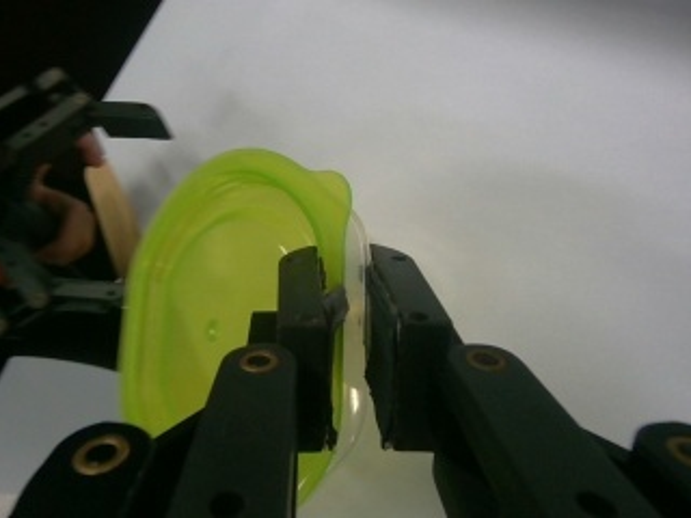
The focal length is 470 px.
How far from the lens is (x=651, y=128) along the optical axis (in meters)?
0.14

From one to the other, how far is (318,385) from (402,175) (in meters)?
0.13

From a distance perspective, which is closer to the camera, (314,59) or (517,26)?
(517,26)

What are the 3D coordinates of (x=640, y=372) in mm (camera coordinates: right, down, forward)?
(75, 29, 127)

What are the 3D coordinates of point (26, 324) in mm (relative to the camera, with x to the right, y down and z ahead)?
(-156, 32, 216)

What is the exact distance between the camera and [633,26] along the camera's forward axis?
0.506ft

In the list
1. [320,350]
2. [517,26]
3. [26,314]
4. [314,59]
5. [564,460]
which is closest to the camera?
[564,460]

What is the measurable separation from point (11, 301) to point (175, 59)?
8.96 inches

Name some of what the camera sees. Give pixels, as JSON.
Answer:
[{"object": "bowl", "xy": [212, 314]}]

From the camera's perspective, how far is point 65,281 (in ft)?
0.71

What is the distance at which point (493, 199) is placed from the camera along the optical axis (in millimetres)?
165

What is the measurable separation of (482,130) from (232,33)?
216 mm

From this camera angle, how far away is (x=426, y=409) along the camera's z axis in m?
0.08

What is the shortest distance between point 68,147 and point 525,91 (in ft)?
0.75

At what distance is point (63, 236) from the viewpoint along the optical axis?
267mm

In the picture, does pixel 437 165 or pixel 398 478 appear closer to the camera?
pixel 398 478

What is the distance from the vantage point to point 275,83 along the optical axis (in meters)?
0.26

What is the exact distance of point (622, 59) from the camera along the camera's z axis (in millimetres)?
153
